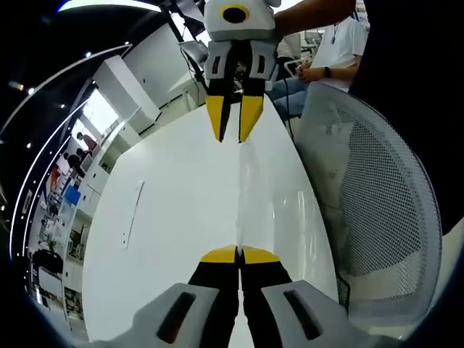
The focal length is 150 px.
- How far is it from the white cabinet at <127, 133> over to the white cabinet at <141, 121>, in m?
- Around 1.278 m.
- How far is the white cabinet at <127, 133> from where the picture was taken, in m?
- Around 2.628 m.
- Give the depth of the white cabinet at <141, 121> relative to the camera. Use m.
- Around 3.636 m.
